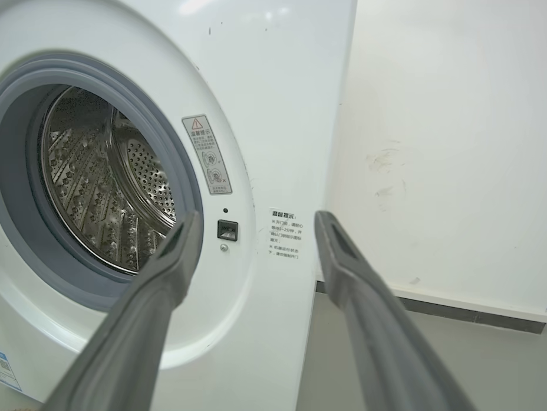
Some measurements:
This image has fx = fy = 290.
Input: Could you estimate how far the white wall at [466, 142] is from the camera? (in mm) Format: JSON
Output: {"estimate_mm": 769}
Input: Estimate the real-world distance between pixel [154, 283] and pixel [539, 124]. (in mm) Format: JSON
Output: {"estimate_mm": 955}
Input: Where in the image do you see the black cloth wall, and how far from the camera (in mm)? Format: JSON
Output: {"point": null, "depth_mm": null}
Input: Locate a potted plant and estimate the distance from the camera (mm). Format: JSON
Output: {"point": null, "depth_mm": null}
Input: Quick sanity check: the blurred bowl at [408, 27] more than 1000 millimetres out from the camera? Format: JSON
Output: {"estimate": null}
